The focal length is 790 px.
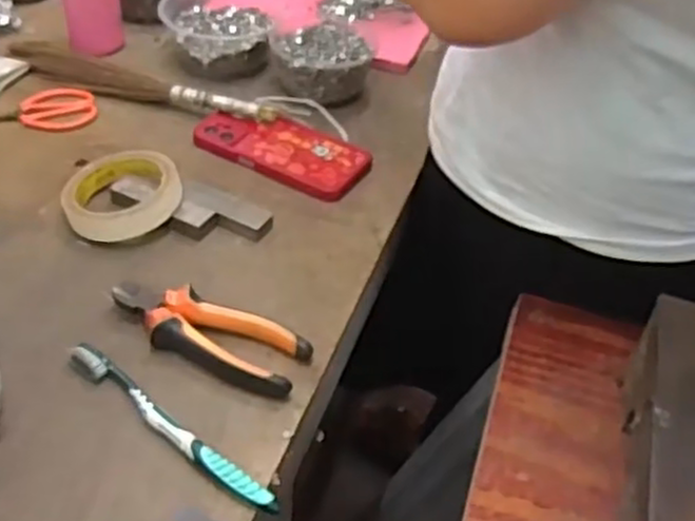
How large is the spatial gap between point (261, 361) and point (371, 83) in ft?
1.34

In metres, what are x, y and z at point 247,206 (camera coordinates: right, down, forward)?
(-0.086, -0.047, 0.676)

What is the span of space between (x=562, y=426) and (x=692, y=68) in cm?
26.4

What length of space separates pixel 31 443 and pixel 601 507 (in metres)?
0.38

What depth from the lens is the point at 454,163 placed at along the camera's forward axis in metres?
0.67

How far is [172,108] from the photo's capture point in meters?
0.79

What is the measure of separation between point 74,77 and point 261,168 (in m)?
0.24

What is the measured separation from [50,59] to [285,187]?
12.07 inches

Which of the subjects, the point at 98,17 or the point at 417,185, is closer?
the point at 417,185

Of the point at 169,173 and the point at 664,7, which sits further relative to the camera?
the point at 169,173

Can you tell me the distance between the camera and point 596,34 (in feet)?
1.73

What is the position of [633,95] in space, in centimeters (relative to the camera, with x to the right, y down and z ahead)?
(18.9, -11.0, 53.4)

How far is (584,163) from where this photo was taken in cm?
57.7

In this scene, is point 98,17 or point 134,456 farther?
point 98,17

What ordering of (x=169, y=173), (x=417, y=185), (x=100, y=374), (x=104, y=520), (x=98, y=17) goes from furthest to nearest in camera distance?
1. (x=98, y=17)
2. (x=417, y=185)
3. (x=169, y=173)
4. (x=100, y=374)
5. (x=104, y=520)

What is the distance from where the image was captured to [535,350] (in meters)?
0.65

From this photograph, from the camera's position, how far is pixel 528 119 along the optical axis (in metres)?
0.59

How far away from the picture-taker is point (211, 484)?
49.3 centimetres

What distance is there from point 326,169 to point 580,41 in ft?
0.86

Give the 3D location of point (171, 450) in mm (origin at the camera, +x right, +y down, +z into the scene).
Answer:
(-114, 122, 511)

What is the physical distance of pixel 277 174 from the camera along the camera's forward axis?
2.343 feet

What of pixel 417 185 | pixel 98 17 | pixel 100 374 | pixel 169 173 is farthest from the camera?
pixel 98 17

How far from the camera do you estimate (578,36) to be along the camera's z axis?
53.6 centimetres
